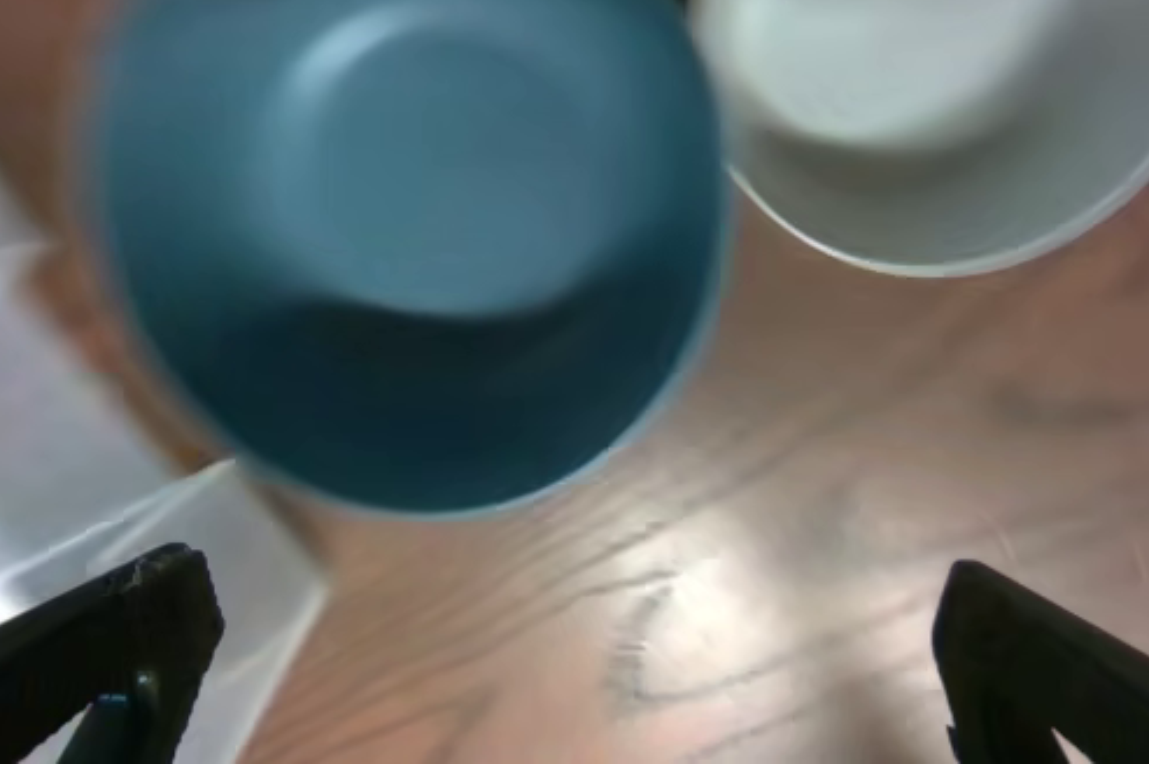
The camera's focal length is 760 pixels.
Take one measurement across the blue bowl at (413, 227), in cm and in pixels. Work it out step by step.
Physical span ≈ 16.6 cm
Edge pixels: (96, 221), (728, 221)
Span in pixels = 728 − 96 = 632 px
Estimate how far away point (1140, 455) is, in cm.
23.9
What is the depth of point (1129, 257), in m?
0.226
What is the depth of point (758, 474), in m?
0.258
